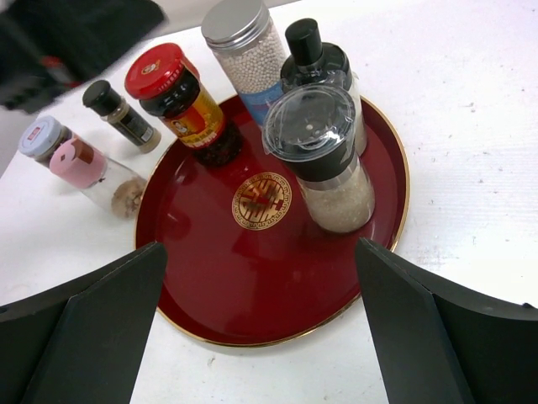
In the gripper's forward direction, the gap from the tips to the pink-capped jar at pixel (84,166) measures 18.1 cm.
The separation between the fingertips and the black-topped bottle at pixel (313,53) measures 16.9 cm.
Depth-wise, along the approach, the grey-capped beige shaker lies in front of the fingers by 7.0 cm.
Along the gripper's pointing direction, the red-capped dark jar at pixel (169,88) lies ahead of the fingertips by 19.7 cm.
Comparing distances from the fingertips to the pale-lidded jar at pixel (40,138) and to the round dark-red tray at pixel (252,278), the shorter one belongs to the round dark-red tray.
The approach-axis offset between the TCP and the thin dark bottle at pixel (122,114) is 28.2 cm.
The left-right offset of the red-capped dark jar at pixel (169,88) with respect to the end effector is 8.7 cm left.
